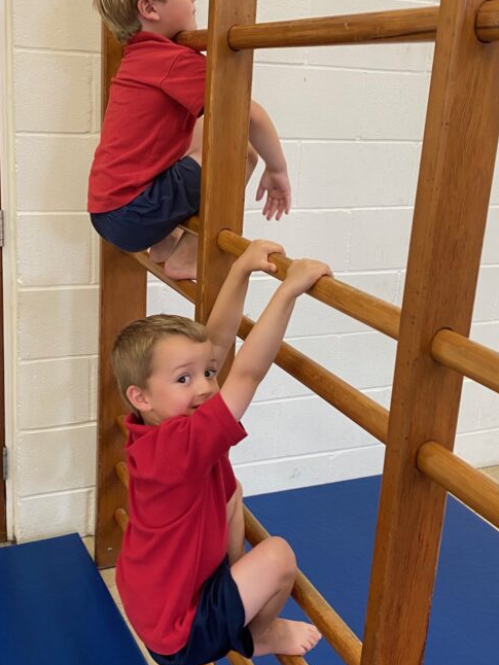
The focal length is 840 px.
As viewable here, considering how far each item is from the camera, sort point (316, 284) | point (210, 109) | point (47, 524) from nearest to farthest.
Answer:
point (316, 284), point (210, 109), point (47, 524)

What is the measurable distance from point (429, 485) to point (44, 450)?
5.68 feet

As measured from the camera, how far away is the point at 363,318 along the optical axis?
1205 mm

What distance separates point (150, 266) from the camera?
2.10 m

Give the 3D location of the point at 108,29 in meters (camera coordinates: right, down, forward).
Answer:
(-0.37, -0.80, 2.18)

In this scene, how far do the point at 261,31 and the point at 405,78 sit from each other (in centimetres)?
147

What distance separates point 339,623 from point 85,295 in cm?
141

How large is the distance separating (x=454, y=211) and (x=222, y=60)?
2.34ft

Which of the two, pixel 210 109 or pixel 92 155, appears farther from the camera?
pixel 92 155

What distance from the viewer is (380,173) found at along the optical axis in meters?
2.84

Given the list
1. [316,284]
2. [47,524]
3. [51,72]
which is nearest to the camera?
[316,284]

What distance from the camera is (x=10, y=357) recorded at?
2.52 metres

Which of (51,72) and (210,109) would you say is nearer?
(210,109)

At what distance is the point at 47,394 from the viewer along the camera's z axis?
8.44ft

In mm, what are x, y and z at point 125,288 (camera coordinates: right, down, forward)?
(-362, -128, 2421)

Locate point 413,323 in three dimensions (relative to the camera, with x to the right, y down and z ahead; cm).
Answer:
(21, -1, 107)

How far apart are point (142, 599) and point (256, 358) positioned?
50cm

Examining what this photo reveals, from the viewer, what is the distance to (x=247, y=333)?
1631mm

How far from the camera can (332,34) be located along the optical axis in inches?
48.2

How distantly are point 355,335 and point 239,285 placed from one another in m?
1.52

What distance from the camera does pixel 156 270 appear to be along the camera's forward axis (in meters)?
2.05

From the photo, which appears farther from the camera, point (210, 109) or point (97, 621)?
point (97, 621)

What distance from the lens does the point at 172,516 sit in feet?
4.81
